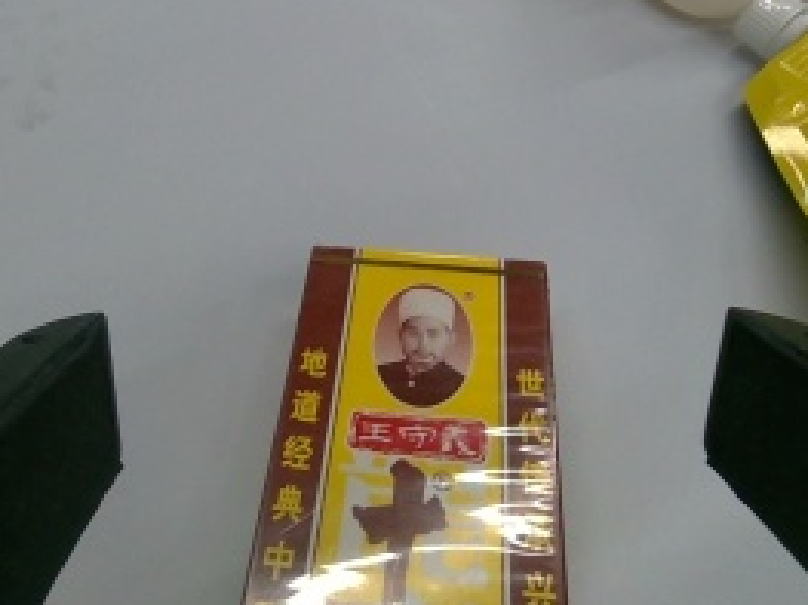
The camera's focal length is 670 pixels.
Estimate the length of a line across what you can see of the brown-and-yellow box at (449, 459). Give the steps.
Physical size ≈ 5.8 cm
Opposite edges: (271, 459), (557, 459)
Size in the image = 557 - 271 = 286 px
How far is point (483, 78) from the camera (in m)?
0.248
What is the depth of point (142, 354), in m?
0.181
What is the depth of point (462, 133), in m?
0.230
